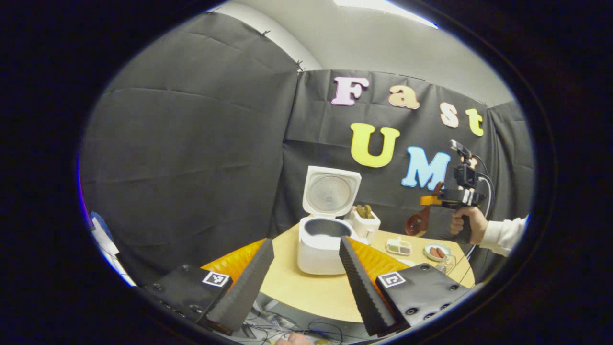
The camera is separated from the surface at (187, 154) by 23.8 inches.
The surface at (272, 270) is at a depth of 20.5 inches.
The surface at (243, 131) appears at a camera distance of 36.0 inches.
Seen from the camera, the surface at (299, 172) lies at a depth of 50.4 inches.
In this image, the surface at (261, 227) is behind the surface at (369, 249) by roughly 44.1 inches.
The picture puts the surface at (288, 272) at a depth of 20.5 inches.
